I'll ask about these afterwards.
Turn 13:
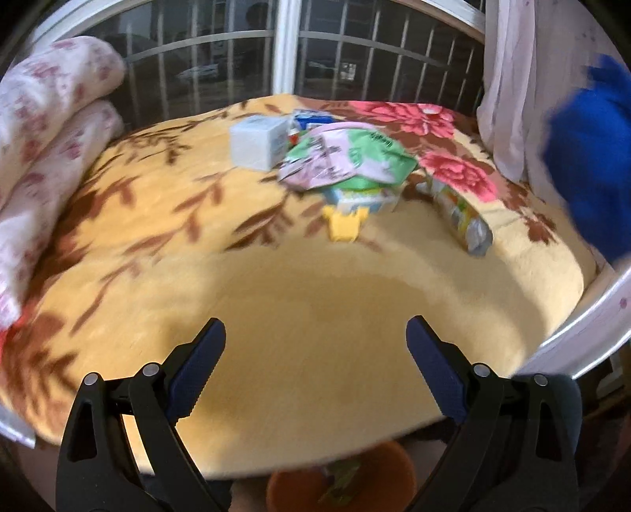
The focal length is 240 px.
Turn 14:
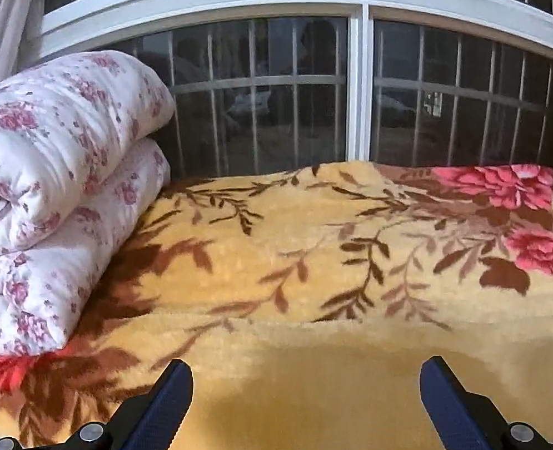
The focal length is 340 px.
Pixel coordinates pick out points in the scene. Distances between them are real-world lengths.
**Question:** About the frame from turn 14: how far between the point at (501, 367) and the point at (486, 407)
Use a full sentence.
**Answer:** The segment joining the point at (501, 367) and the point at (486, 407) has a length of 24.9 cm.

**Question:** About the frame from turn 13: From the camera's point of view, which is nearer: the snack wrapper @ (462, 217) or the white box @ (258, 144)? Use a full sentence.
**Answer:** Of the snack wrapper @ (462, 217) and the white box @ (258, 144), nearest the camera position is the snack wrapper.

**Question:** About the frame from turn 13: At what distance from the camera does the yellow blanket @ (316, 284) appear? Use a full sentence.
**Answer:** The distance from the camera to the yellow blanket @ (316, 284) is 18.9 cm.

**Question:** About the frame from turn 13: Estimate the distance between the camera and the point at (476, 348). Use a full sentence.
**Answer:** Seen from the camera, the point at (476, 348) lies at a depth of 15.6 cm.

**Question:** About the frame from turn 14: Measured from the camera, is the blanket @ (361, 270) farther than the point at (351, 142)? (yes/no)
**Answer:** No

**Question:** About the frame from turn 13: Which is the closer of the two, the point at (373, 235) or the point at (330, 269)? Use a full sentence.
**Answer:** Of the point at (373, 235) and the point at (330, 269), nearest the camera position is the point at (330, 269).

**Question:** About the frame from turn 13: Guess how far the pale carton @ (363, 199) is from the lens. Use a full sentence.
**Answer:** From where the picture was taken, the pale carton @ (363, 199) is about 27.2 cm away.

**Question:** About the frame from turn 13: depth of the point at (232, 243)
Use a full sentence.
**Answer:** The distance between the lens and the point at (232, 243) is 23.1 cm.

